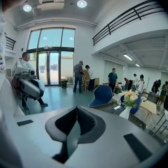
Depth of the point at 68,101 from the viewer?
Roughly 1.94 m.

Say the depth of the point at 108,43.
Its depth is about 1.74 m.

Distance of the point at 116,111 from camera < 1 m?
yes

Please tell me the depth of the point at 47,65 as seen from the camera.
Around 2.68 m.

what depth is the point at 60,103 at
Looks like 1.74 m.

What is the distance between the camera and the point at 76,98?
Somewhere near 2.17 m.

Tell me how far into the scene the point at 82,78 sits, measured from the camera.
I'd say 2.99 m.

